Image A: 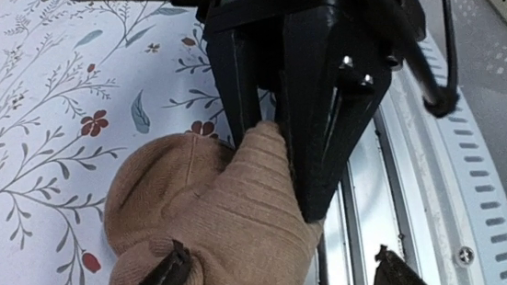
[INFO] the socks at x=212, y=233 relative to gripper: 0.9 inches to the left / 0.5 inches up / 0.1 inches forward
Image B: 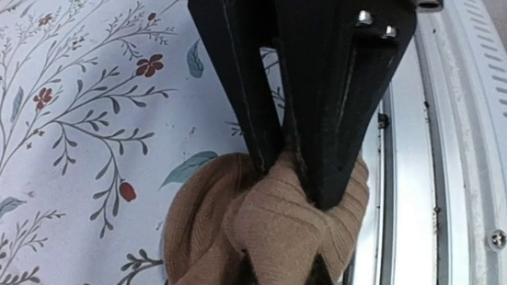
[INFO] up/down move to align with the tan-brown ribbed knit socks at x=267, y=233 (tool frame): 0.9 inches up
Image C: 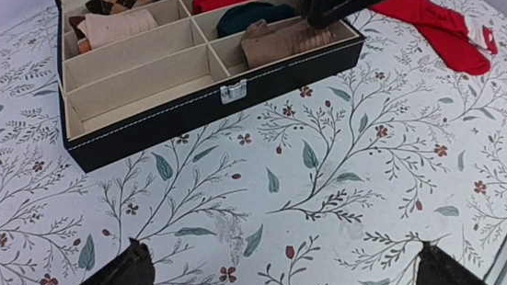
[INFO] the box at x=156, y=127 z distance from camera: 10.9 inches
